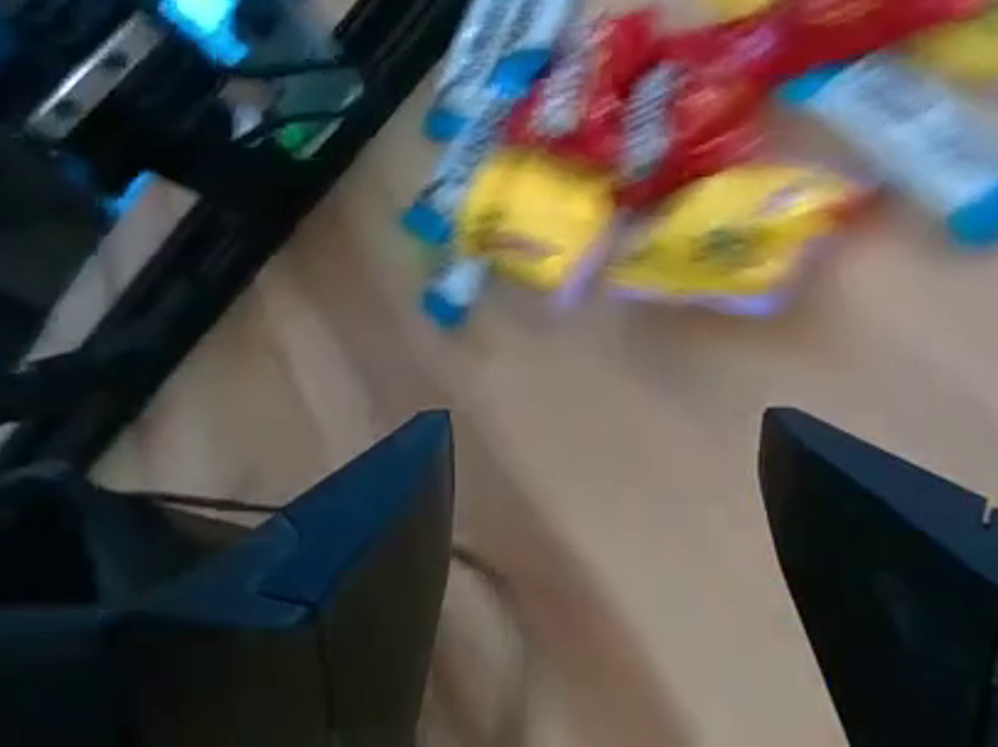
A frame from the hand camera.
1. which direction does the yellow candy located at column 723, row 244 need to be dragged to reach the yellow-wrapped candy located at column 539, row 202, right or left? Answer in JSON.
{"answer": "left"}
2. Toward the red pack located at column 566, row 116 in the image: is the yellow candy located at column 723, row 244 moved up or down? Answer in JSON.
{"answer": "up"}
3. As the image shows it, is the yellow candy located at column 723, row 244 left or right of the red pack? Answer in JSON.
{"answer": "right"}
